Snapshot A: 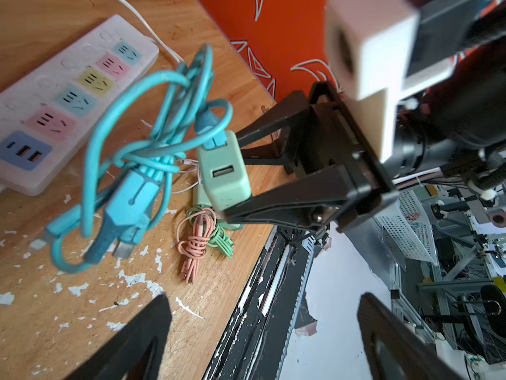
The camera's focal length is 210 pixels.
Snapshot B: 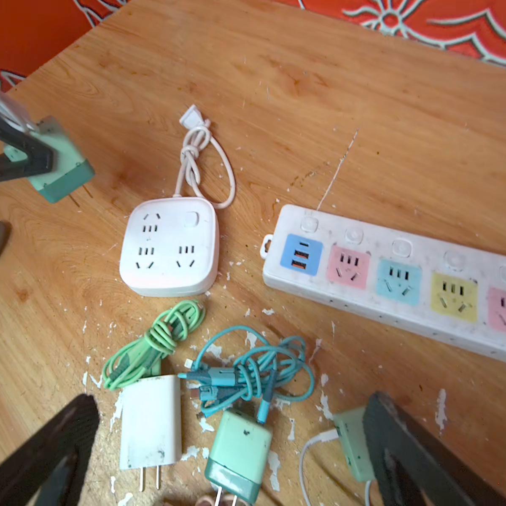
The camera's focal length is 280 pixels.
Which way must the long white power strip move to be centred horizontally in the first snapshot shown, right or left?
right
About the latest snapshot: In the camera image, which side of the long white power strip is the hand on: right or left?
left
